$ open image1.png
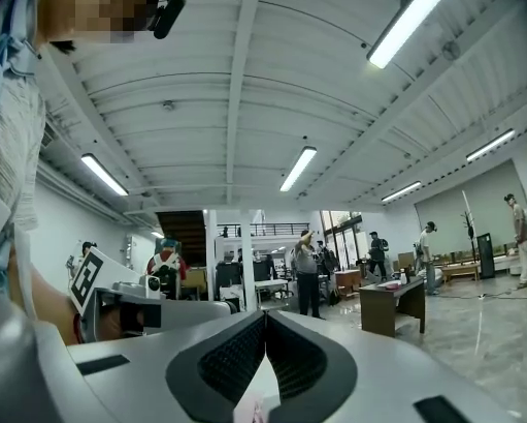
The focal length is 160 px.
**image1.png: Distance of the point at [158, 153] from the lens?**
214 cm

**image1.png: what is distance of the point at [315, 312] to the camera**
242 cm

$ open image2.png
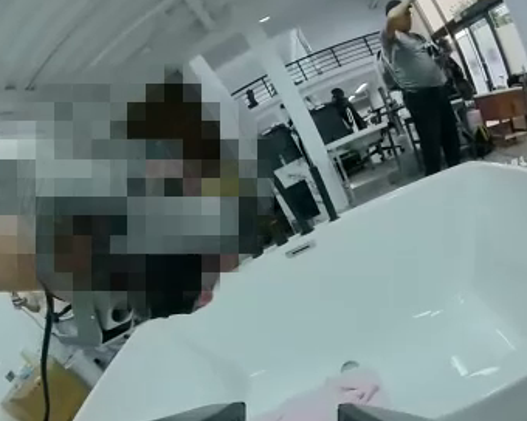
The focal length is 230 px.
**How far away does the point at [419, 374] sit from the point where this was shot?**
51 cm

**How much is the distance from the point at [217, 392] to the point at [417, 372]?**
77 cm

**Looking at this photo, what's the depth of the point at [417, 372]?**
52 cm

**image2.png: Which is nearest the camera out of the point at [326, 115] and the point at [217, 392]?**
The point at [217, 392]

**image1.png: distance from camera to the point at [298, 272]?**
259 cm

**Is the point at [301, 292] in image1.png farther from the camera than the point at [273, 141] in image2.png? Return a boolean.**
False

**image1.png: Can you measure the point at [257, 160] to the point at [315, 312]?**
295 cm

